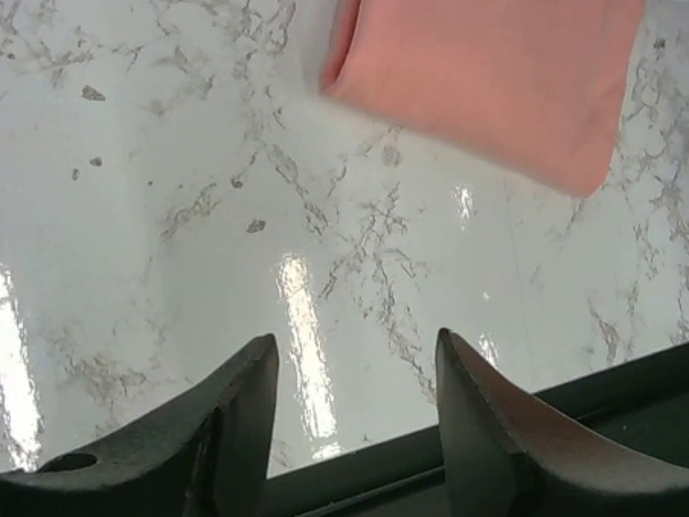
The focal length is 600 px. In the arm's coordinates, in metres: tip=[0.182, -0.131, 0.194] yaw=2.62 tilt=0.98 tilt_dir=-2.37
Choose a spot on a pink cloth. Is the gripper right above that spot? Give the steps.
Pink cloth: at (485, 22)
Going straight down, the gripper lands at: (226, 323)
Offset right in the picture ~ 0.136 m
Offset up in the picture ~ 0.171 m
Picture right, in the arm's axes = (cos(yaw), sin(yaw)) = (cos(2.62), sin(2.62)) = (-0.867, 0.498)
Picture up, in the arm's axes = (-sin(yaw), cos(yaw)) = (-0.498, -0.867)
Move = offset right * picture right + offset up * picture up = 0.136 * (-0.867, 0.498) + 0.171 * (-0.498, -0.867) = (-0.203, -0.081) m
Target = tip + move = (0.182, -0.131) + (-0.203, -0.081) = (-0.021, -0.212) m
Distance to move = sqrt((-0.203)**2 + (-0.081)**2) = 0.219 m
Lined up (within 0.02 m)? 0.219 >= 0.02, so no
